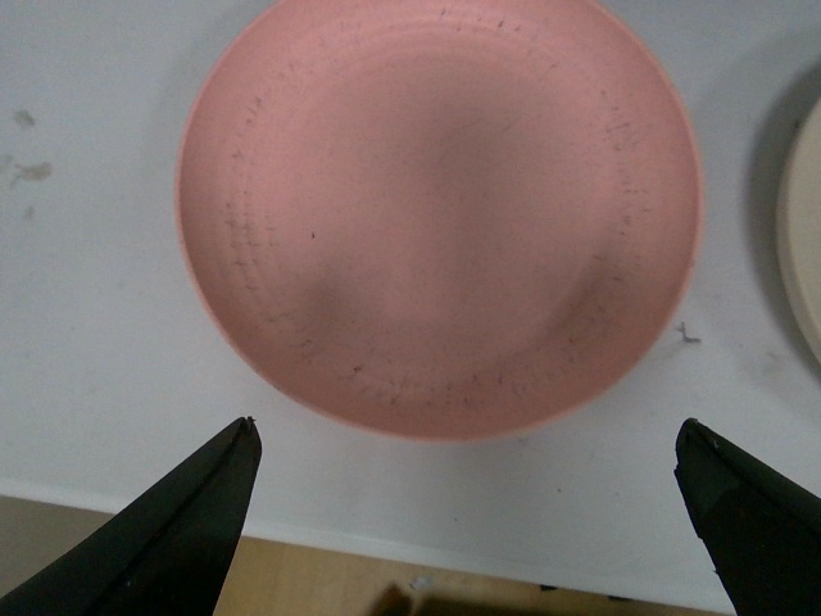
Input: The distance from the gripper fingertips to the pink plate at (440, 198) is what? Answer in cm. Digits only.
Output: 16.1
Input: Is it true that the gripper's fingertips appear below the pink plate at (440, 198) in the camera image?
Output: yes
